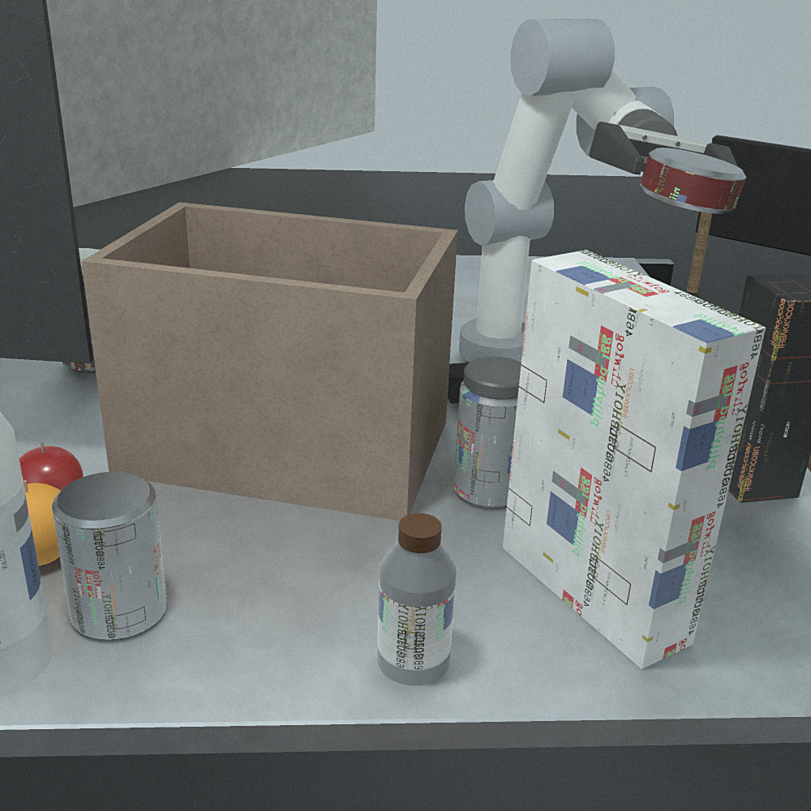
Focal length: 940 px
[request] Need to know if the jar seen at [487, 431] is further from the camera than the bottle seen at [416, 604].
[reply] Yes
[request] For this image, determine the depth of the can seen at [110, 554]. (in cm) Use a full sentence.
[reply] From where the picture was taken, the can seen at [110, 554] is about 68.0 centimetres away.
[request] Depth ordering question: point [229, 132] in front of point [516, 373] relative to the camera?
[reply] No
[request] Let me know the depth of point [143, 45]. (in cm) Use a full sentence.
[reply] Measured from the camera, point [143, 45] is 454.7 centimetres away.
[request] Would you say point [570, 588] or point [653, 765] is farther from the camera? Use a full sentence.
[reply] Of point [570, 588] and point [653, 765], the one sitting further away is point [653, 765].
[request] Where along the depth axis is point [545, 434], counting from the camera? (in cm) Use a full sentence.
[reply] Point [545, 434] is at a depth of 75.0 centimetres.
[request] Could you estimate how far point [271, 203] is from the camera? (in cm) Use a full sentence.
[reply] Point [271, 203] lies at roughly 466.5 centimetres from the camera.
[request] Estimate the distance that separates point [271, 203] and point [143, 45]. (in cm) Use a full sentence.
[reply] The vector from point [271, 203] to point [143, 45] has a length of 95.7 centimetres.
